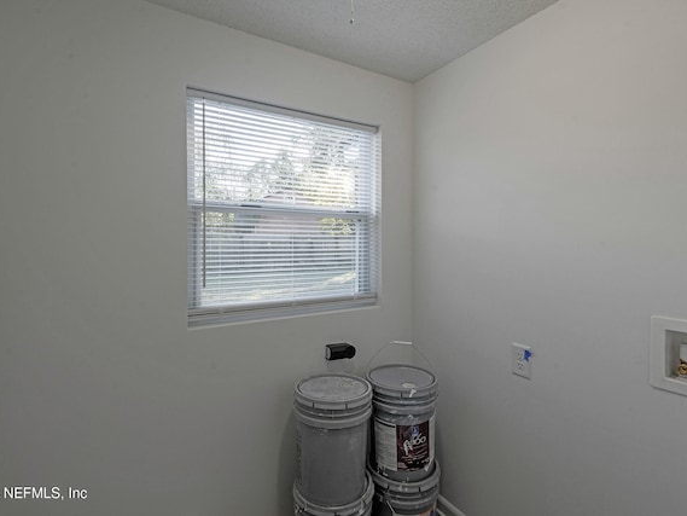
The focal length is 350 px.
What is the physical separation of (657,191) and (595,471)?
44.1 inches

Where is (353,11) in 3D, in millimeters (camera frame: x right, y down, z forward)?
(44, -1127, 1594)

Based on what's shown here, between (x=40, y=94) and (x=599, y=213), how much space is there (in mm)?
2262

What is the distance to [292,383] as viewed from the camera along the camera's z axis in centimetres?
191

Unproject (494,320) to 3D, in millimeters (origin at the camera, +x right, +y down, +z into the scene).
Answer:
(789, 329, 1826)

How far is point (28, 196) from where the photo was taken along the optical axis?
4.42 ft

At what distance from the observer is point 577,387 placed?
1480 mm

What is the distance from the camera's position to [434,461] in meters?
1.85

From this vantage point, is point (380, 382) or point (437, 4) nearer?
point (437, 4)

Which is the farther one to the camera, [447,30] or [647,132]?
[447,30]

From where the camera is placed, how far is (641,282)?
129 centimetres

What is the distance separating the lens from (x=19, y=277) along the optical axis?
52.6 inches

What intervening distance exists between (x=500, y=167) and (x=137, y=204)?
69.0 inches

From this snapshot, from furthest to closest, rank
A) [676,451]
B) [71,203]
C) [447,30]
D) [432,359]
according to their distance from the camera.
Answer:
[432,359], [447,30], [71,203], [676,451]

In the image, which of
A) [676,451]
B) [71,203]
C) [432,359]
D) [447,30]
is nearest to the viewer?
[676,451]

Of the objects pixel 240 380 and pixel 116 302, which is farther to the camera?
pixel 240 380

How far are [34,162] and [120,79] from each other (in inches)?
19.2

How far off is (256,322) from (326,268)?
0.53 meters

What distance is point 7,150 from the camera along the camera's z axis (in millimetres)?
1314

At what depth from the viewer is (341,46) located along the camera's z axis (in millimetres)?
1878

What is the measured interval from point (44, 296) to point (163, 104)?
952 mm

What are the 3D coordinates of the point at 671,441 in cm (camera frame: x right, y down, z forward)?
(114, 64, 122)

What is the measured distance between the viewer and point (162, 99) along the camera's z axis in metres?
1.58
